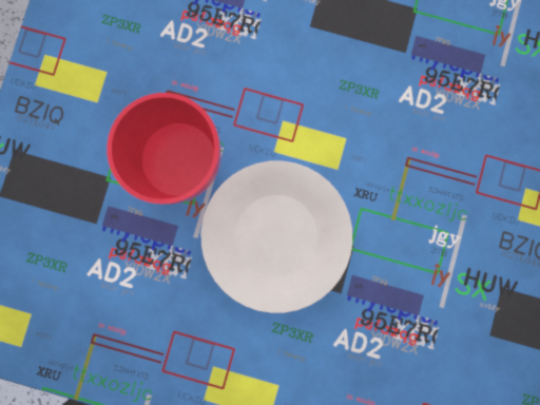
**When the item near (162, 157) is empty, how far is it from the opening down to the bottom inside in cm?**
7 centimeters

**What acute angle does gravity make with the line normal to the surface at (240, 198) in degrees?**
28 degrees

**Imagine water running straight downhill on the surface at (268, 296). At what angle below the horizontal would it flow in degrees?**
30 degrees

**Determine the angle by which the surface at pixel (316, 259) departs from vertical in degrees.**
64 degrees

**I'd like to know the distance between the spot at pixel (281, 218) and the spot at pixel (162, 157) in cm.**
15 centimeters

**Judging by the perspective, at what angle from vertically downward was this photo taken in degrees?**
3 degrees

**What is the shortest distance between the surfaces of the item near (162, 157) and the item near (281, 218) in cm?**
1 centimeter

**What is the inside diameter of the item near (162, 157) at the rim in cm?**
10 centimeters

